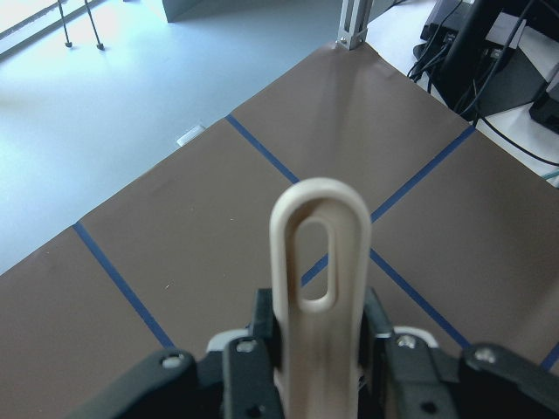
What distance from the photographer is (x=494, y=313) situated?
44.7 centimetres

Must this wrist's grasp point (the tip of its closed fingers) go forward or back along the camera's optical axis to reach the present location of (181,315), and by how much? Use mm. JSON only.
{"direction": "forward", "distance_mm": 289}

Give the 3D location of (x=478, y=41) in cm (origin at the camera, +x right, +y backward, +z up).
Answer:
(27.7, -58.8, 24.2)

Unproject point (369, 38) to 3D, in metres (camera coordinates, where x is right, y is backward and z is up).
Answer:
(0.146, -0.721, 0.300)

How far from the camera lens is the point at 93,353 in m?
0.431

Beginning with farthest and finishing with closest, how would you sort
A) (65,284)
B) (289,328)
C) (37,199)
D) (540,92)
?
(37,199), (540,92), (65,284), (289,328)

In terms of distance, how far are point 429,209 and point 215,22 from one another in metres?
1.643

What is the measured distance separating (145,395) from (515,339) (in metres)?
0.454

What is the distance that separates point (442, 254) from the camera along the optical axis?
47.5cm

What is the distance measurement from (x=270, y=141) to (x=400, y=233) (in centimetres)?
20.3

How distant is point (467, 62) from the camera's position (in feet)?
2.039

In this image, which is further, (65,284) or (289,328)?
(65,284)

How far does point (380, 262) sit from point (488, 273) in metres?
0.123

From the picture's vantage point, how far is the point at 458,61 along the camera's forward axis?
24.50 inches

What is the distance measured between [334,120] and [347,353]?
0.439 m

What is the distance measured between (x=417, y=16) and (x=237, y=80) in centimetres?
105.6

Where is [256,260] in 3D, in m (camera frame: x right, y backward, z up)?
(-0.035, -0.473, -0.060)

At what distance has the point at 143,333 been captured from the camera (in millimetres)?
439

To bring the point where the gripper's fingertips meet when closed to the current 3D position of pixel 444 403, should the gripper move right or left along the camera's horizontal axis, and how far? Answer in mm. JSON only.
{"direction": "right", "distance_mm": 18}

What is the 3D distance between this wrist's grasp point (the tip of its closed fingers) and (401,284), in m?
0.327

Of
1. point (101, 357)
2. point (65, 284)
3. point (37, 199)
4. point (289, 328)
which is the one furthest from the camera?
point (37, 199)

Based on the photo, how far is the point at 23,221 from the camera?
143.1 cm

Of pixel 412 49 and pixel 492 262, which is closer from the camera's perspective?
pixel 492 262

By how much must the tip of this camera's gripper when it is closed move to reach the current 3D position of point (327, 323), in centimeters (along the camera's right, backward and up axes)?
(0.4, 0.8, -0.4)

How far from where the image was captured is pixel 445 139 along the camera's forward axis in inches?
21.28

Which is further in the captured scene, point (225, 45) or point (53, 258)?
point (225, 45)

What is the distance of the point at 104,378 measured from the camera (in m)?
0.421
